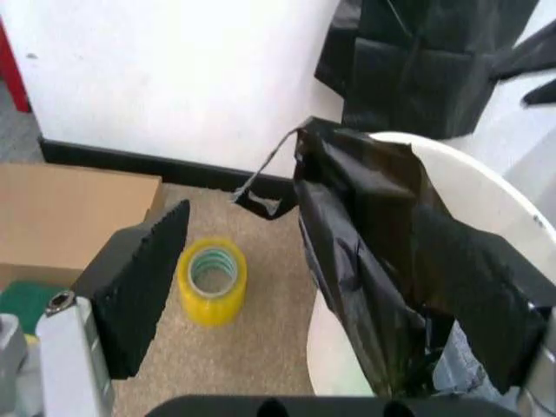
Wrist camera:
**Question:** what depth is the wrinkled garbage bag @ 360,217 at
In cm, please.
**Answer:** It's 26.4 cm away.

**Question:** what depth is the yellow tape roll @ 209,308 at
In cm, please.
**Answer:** It's 46.1 cm away.

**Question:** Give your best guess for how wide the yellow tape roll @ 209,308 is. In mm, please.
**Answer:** 114 mm or so.

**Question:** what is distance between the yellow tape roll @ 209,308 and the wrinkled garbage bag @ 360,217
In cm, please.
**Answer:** I get 29.6 cm.

